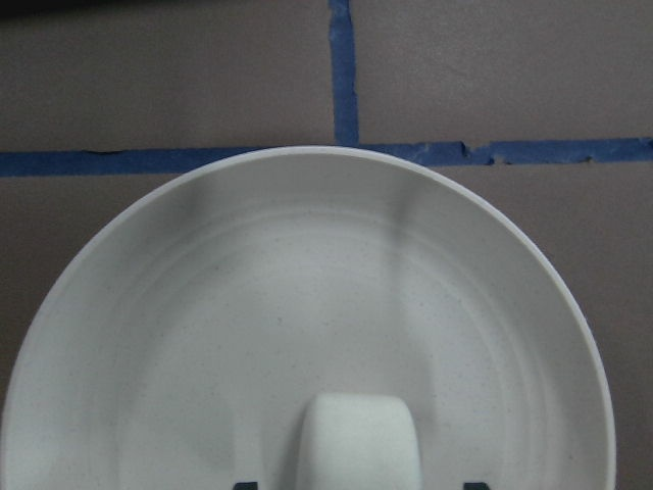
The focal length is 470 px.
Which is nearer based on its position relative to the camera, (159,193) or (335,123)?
(159,193)

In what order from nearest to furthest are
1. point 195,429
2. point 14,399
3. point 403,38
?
point 14,399 < point 195,429 < point 403,38

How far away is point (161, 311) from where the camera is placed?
0.177 m

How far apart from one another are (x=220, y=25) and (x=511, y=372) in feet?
0.587

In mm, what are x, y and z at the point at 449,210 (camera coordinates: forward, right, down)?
(173, 45, -14)

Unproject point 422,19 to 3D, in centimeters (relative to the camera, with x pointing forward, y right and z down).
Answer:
(19.8, 4.0, -9.5)

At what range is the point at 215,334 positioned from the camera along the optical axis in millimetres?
179

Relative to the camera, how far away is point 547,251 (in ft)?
0.629

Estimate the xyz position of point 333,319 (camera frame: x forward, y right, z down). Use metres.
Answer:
(0.181, 0.002, 0.027)

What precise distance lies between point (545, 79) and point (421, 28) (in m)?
0.056

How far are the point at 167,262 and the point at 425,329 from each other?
0.100m

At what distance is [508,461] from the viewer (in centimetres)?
17.8

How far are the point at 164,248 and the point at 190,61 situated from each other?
79mm

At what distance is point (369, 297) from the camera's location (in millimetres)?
182

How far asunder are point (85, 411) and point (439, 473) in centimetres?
13.0

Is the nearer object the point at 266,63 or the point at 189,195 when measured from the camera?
the point at 189,195

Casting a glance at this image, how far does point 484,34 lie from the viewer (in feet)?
0.651

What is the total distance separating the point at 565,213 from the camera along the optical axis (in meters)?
0.193

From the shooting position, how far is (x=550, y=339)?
6.83 inches

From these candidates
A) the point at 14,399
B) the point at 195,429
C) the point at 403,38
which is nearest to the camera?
the point at 14,399

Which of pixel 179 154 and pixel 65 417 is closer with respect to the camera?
pixel 65 417

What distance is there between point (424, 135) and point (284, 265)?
7.8 cm

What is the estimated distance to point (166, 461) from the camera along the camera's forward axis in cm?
17.5
